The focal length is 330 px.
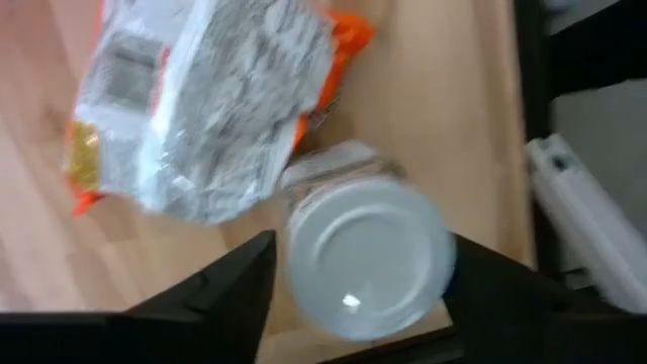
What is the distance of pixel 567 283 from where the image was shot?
0.703 ft

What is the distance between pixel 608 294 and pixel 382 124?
0.150 meters

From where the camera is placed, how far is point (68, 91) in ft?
0.537

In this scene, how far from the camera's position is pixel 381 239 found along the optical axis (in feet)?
0.260

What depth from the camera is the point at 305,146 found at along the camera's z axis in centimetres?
18.0

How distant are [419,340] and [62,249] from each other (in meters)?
0.219

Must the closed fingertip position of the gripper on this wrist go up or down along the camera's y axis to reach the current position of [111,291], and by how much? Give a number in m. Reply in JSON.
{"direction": "down", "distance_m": 0.043}

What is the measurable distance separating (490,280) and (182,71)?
12.6 cm

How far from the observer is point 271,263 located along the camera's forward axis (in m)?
0.096

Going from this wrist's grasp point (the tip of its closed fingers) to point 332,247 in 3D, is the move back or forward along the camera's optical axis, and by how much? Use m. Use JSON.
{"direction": "back", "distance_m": 0.031}

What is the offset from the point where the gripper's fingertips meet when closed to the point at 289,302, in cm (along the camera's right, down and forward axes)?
(-3.3, 5.3, 9.1)

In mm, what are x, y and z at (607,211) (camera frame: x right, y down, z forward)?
(149, 14, 172)

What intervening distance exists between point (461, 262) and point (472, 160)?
12.2 cm

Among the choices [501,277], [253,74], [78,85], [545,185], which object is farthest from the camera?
[545,185]

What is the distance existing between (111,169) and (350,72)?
0.400 ft

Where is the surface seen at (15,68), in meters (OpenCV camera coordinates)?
(-0.152, -0.057, 0.159)

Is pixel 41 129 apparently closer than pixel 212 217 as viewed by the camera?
No

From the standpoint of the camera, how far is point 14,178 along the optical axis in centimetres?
17.0

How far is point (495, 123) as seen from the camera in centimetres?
18.8

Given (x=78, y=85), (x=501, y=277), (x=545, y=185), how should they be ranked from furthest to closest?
1. (x=545, y=185)
2. (x=78, y=85)
3. (x=501, y=277)

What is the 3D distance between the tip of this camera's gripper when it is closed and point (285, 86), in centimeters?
7.2

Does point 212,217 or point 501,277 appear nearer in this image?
point 501,277

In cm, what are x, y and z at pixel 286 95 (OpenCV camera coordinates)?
(-1.7, -3.8, 13.8)

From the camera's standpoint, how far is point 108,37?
0.129 meters

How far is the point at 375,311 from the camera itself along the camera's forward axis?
8.2cm

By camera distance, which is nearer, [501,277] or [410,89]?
[501,277]

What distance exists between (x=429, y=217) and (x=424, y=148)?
4.57 inches
